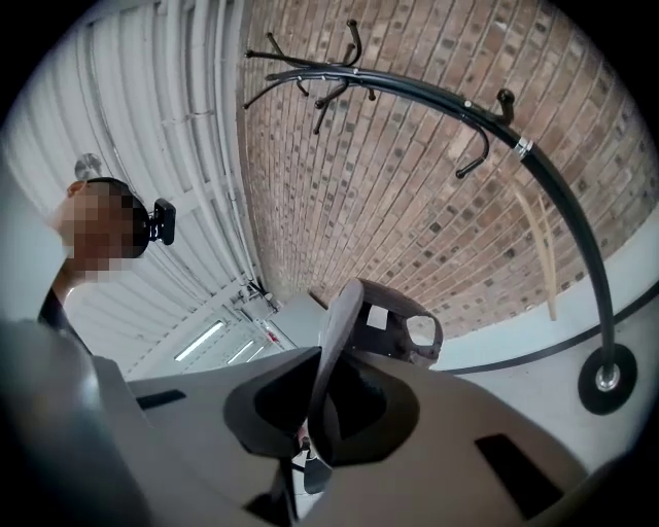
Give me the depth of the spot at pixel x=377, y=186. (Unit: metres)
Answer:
0.654 m.
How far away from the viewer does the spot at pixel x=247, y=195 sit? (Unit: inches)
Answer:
59.1 in.
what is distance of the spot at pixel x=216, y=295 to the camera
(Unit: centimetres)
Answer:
275.8 cm.
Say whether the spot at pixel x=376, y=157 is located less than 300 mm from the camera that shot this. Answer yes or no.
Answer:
No.
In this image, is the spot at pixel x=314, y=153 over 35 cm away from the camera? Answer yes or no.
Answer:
Yes.
